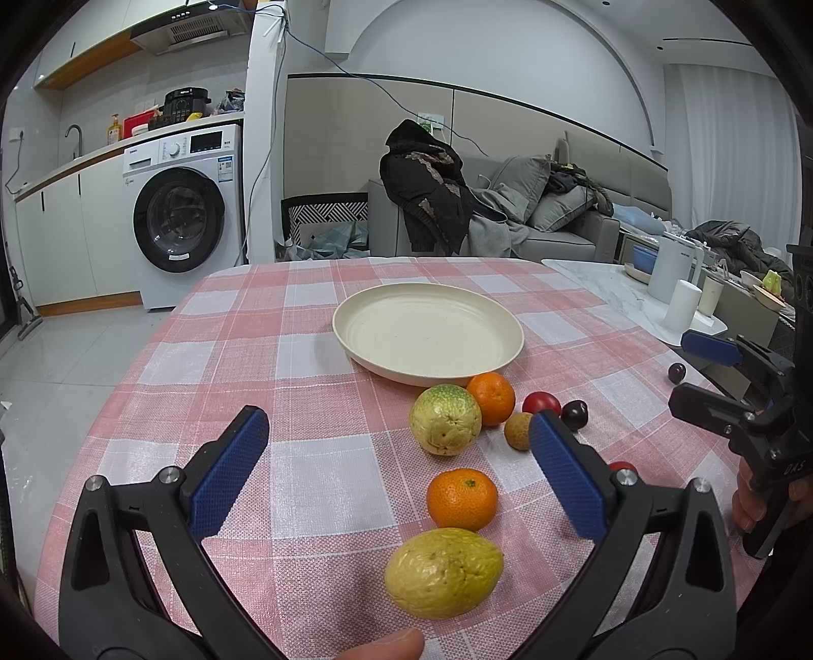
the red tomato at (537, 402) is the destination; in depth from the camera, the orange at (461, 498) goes farther
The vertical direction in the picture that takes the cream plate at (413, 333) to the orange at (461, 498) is down.
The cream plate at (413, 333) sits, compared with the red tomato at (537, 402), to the left in the photo.
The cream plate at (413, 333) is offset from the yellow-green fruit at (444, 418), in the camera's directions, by 1.3 cm left, 5.0 cm up and 18.5 cm forward.
